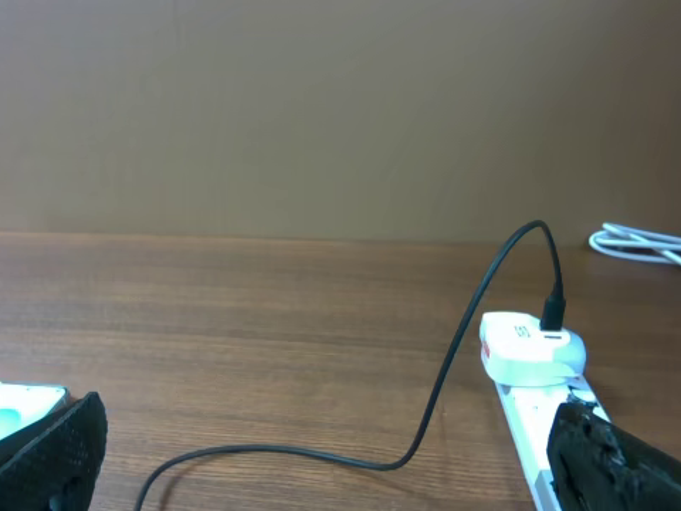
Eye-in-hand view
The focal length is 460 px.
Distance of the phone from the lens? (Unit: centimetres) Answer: 34.3
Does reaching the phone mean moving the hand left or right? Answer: left
